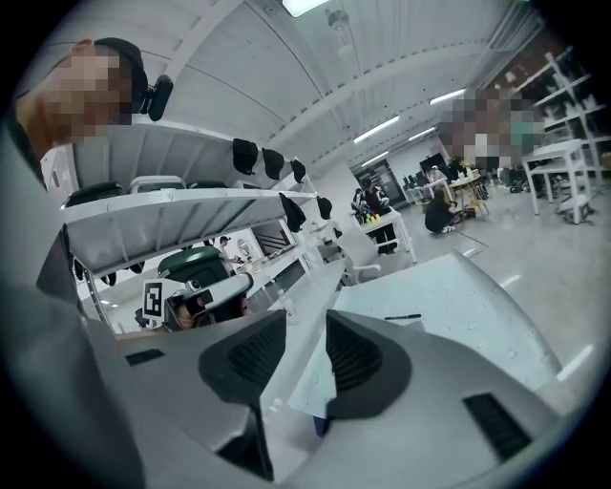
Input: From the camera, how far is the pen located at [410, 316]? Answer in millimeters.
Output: 429 mm
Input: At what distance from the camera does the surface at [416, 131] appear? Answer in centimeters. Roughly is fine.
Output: 362 cm
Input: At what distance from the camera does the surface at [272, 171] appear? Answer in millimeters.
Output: 994 mm
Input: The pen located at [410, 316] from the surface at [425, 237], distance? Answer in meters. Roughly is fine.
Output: 2.72 m
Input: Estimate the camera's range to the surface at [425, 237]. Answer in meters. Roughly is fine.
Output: 2.32 m
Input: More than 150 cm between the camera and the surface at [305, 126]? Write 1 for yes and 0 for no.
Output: 1
